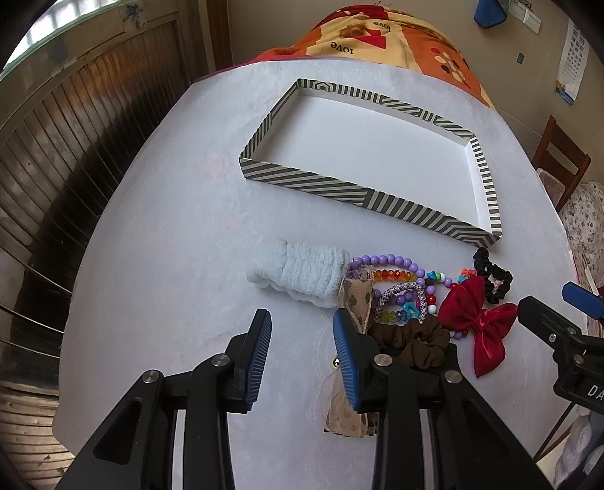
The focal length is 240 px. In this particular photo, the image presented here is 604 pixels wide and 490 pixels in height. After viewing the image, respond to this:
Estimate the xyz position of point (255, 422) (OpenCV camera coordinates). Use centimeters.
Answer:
(-3.9, 14.7, 15.4)

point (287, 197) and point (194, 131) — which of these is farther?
point (194, 131)

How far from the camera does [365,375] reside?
0.070m

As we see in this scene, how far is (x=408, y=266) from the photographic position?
0.219 meters

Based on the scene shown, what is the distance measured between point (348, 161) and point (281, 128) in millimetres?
115

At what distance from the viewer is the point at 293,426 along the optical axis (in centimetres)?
15.4

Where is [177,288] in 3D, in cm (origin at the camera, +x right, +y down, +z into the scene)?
(-12.3, 4.2, 20.8)

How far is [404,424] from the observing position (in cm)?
4.5

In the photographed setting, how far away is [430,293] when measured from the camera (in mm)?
199

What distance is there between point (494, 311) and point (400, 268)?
0.382ft

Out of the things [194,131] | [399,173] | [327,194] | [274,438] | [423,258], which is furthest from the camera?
[194,131]

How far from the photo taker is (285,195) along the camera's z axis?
26.6 centimetres

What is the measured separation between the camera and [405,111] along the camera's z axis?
1.097 ft

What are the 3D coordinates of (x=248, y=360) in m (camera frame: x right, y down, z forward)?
(-0.019, 0.041, 0.076)

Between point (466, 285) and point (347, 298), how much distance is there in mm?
130

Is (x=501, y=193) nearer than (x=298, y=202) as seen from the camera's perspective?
No

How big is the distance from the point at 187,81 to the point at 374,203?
2.157 feet

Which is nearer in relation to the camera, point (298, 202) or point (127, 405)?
point (127, 405)

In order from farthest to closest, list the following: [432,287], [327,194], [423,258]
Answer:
[327,194] → [423,258] → [432,287]

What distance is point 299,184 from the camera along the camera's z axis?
0.260 metres

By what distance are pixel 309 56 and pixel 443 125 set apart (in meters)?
0.301

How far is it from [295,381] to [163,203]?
251 mm

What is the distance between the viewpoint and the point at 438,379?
6.4 centimetres
